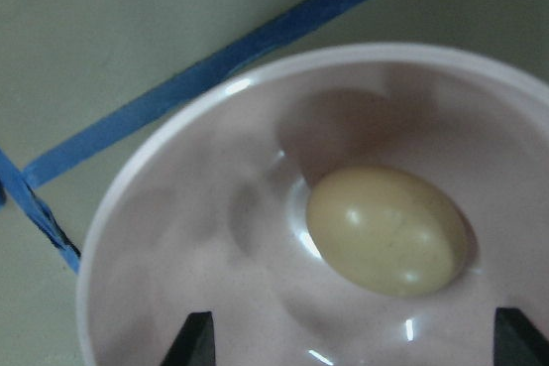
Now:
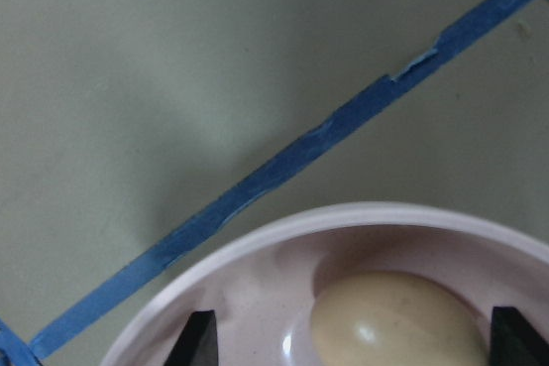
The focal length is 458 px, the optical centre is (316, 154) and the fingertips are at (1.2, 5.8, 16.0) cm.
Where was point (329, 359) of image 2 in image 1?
[318, 242]
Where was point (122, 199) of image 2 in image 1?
[127, 34]
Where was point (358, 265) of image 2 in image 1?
[353, 157]
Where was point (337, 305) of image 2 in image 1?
[329, 194]
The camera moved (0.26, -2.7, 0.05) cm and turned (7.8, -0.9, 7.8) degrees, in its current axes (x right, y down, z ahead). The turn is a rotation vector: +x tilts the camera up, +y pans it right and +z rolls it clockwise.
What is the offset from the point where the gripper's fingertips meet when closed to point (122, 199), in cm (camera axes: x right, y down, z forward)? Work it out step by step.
In image 1: (127, 34)
Lens distortion: small
Corrected for the turn = (127, 34) rotated by (-7.8, 0.9, -7.8) degrees = (129, 124)
Parallax in y = 124 - 199 = -75 px
Pixels from centre = 124 - 154 = -30 px
Depth = (focal length * move down - pixels from centre * move ahead) / parallax = (458 * (-2.7) - (-30) * 0.05) / (-75) = (-1236.6 - (-1.5)) / (-75) = -1235.1 / (-75) = 16.5 cm
Right of the camera = (x - centre x) * depth / focal length = (122 - 316) * 16.5 / 458 = -7.0 cm
Down from the camera = (y - centre y) * depth / focal length = (199 - 154) * 16.5 / 458 = 1.6 cm
Offset = (right, down, depth) - fingertips = (-7.0, 1.6, 16.5) - (1.2, 5.8, 16.0) = (-8.2, -4.2, 0.5) cm
Between the fingers? no
